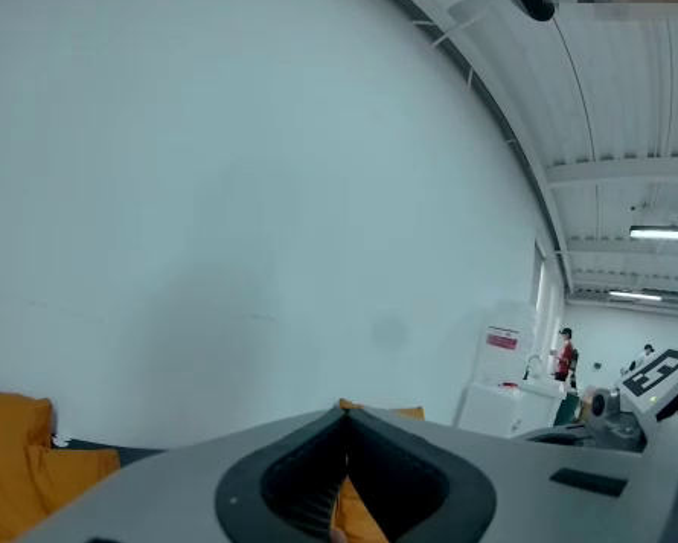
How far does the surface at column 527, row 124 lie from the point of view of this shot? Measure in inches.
50 inches
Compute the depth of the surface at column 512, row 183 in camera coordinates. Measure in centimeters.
151 centimeters
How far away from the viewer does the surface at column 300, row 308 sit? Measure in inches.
23 inches
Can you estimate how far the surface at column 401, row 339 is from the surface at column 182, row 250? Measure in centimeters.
72 centimeters
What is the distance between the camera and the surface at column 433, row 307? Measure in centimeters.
89 centimeters
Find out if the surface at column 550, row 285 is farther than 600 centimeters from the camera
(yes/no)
No
